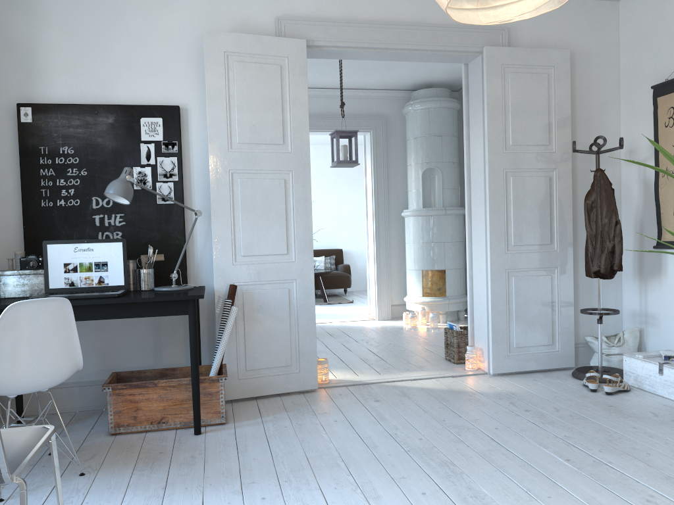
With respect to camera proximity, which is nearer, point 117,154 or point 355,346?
point 117,154

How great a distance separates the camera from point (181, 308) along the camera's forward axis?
311 cm

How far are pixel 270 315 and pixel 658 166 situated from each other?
285 cm

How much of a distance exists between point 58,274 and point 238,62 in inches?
66.4

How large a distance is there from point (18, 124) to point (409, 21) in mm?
2626

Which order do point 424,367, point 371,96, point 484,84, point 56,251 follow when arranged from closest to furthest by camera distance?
point 56,251, point 484,84, point 424,367, point 371,96

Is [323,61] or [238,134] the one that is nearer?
[238,134]

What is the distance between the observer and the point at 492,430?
3.06 meters

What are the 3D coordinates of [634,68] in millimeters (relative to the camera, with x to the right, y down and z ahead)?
(2176, -1427, 4264)

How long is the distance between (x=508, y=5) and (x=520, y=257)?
2.84 meters

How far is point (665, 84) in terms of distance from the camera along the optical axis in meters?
3.94

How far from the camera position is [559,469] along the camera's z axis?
253 centimetres

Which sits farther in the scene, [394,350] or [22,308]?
[394,350]

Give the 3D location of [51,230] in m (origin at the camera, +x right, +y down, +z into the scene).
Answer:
(-1.75, -0.20, 3.57)

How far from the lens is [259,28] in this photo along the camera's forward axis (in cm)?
385

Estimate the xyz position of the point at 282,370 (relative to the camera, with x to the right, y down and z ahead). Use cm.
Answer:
(-36, 71, 385)

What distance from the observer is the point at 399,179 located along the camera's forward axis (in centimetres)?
725

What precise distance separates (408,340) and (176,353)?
2618mm

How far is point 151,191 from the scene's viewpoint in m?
3.39

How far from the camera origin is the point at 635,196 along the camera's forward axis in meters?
4.31

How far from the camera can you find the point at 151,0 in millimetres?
3703

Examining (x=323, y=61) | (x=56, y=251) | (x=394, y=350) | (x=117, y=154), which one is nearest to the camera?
(x=56, y=251)

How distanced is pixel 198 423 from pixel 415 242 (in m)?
4.21
